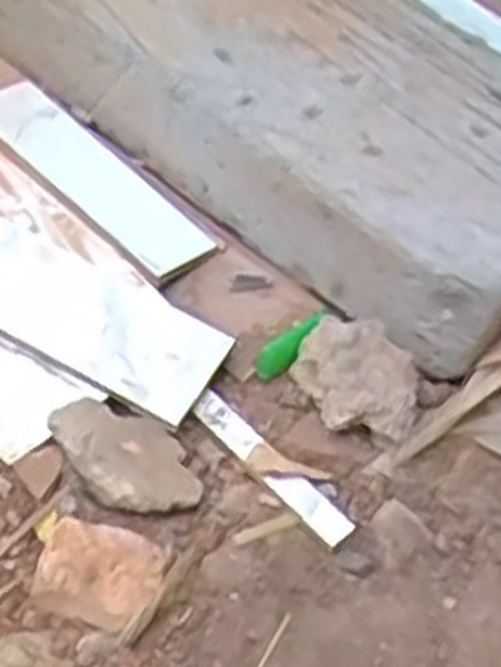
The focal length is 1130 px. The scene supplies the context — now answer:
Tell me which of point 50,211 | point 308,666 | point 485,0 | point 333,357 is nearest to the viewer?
point 308,666

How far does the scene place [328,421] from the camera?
0.668 m

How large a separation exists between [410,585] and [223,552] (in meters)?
0.107

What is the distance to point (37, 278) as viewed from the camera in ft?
2.383

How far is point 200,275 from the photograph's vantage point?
0.757 meters

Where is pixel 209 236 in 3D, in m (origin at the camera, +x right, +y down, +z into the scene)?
(-0.028, -0.065, 0.776)

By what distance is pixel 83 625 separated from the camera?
23.87 inches

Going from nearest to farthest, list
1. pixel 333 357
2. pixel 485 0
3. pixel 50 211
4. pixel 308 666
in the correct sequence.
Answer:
pixel 308 666, pixel 333 357, pixel 50 211, pixel 485 0

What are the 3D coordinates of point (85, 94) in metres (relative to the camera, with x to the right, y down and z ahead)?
(-0.119, -0.171, 0.822)

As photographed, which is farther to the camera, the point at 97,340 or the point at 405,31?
the point at 405,31

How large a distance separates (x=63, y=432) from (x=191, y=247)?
173mm

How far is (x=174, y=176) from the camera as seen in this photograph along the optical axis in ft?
2.640

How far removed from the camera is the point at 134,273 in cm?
73.1

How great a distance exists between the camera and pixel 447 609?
0.622 m

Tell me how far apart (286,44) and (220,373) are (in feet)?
0.743

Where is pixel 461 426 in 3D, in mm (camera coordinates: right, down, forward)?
(130, 58, 695)

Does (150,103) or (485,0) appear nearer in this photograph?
(150,103)

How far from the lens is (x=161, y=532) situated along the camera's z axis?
639 millimetres

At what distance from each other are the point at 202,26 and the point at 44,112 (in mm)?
124

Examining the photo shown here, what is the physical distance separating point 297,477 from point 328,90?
10.20 inches

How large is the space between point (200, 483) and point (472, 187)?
9.65 inches

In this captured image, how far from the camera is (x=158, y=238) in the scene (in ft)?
2.498

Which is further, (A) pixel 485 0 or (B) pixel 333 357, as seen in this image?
(A) pixel 485 0
